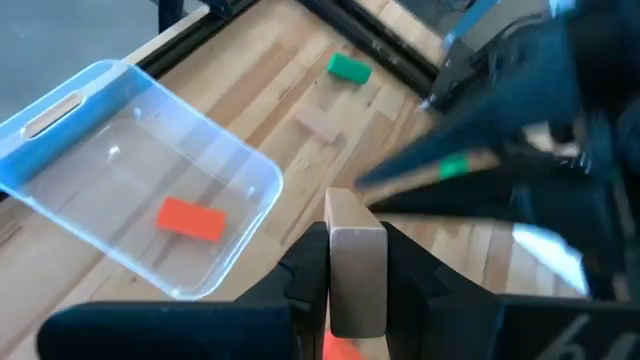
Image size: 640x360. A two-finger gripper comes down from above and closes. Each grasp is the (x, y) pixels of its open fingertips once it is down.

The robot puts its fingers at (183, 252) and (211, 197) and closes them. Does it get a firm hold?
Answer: Yes

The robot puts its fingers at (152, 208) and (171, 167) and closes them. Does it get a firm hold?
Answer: No

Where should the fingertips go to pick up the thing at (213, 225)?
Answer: [[182, 243], [199, 200]]

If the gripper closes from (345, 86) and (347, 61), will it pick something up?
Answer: Yes

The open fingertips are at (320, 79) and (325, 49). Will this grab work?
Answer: No

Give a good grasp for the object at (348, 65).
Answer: [[321, 62], [371, 85]]

